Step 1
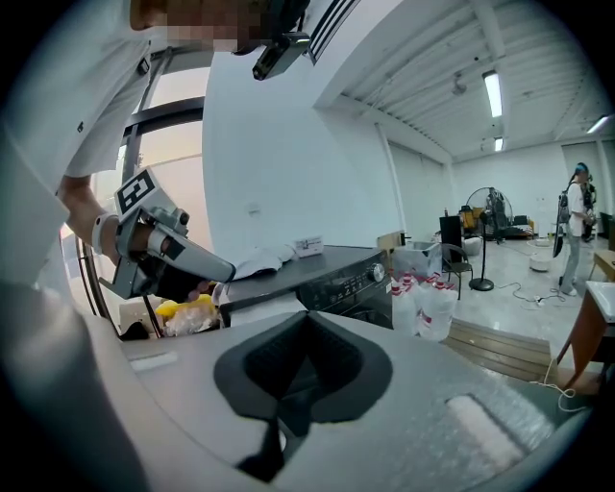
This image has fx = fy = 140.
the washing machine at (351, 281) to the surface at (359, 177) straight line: 1485 millimetres.
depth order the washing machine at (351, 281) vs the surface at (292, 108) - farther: The surface at (292, 108).
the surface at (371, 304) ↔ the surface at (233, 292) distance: 455 millimetres.
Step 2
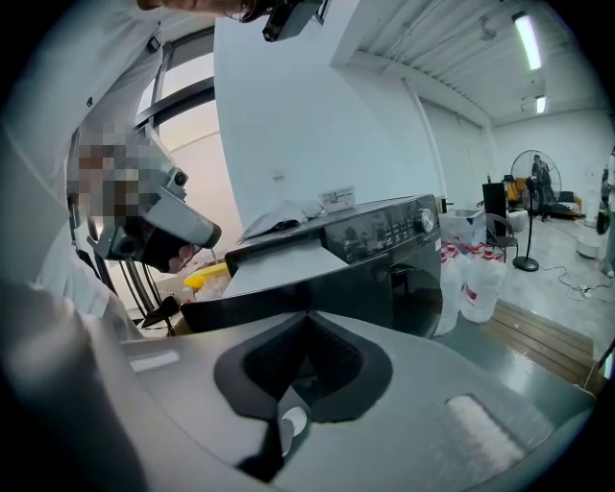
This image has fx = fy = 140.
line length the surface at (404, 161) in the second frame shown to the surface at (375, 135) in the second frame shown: 409 millimetres.
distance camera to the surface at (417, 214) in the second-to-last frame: 2329 millimetres.
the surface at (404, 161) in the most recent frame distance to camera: 1222 millimetres.
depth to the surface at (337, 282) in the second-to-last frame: 409 millimetres.
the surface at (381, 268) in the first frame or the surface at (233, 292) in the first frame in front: The surface at (233, 292) in the first frame.
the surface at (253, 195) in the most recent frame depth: 1033 millimetres.
